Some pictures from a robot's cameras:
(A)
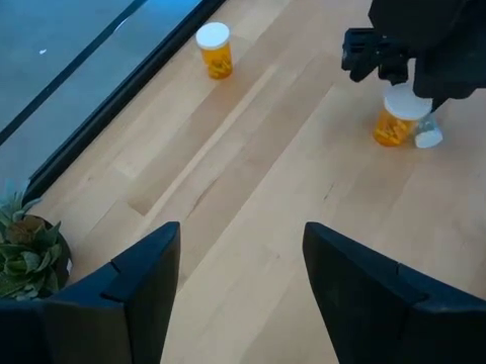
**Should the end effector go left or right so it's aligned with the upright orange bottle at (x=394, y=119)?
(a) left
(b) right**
(b)

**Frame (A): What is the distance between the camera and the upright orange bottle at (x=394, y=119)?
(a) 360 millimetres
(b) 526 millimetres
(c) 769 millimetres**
(a)

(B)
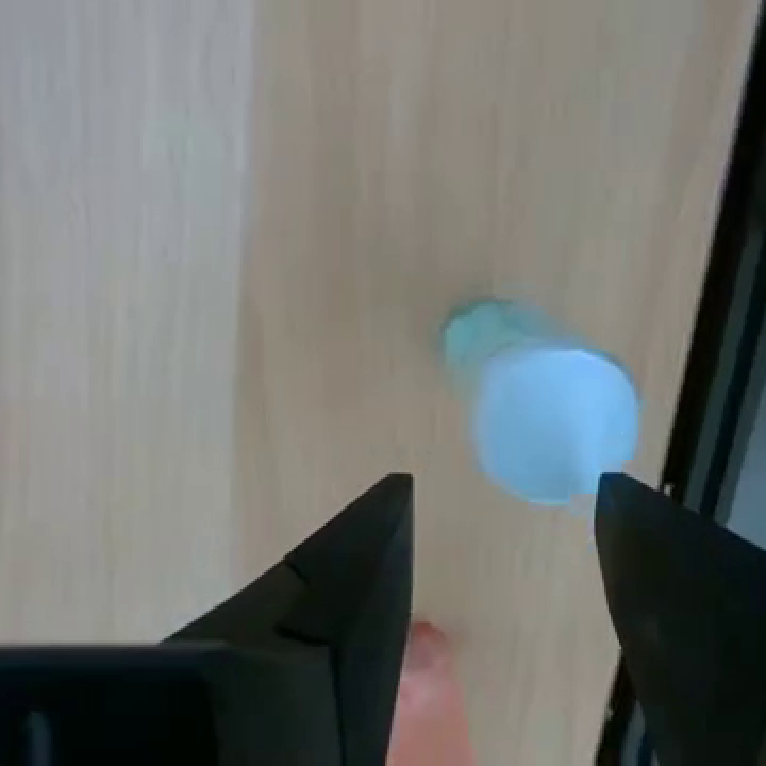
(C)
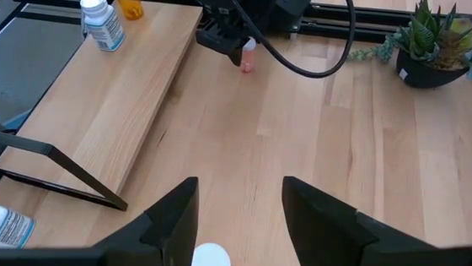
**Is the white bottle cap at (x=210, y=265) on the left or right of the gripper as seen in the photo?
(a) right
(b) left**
(b)

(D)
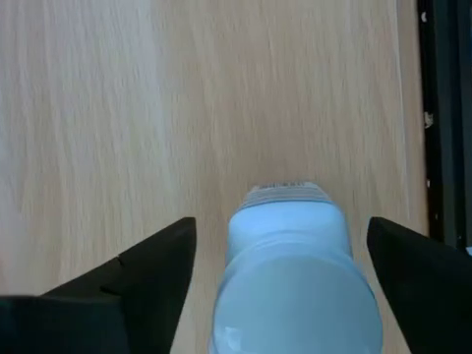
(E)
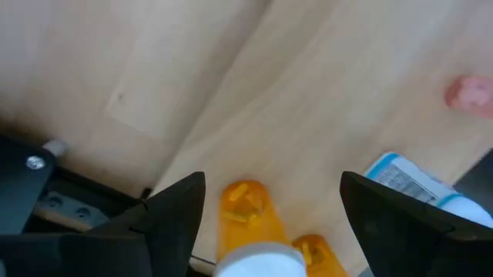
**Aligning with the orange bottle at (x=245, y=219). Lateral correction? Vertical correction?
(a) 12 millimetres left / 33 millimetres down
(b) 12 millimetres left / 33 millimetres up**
(a)

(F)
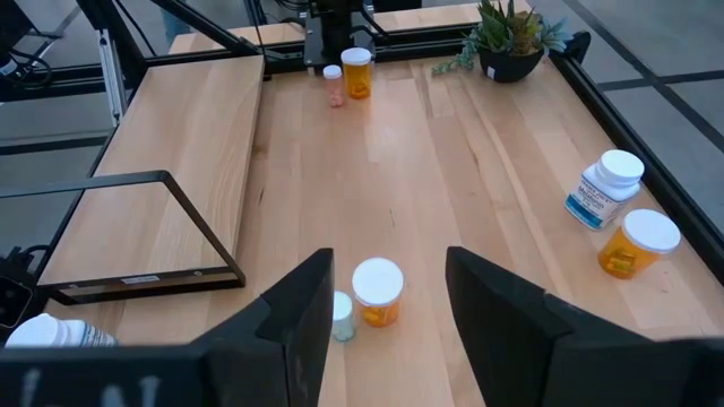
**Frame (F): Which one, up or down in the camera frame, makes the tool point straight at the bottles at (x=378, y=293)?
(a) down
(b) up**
(a)

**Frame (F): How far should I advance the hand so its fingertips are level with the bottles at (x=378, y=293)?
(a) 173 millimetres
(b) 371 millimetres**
(a)

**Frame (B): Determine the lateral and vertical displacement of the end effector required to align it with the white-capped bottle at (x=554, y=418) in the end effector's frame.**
8 millimetres right / 13 millimetres up

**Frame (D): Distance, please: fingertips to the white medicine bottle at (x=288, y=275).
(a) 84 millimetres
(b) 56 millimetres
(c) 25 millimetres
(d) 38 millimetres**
(d)

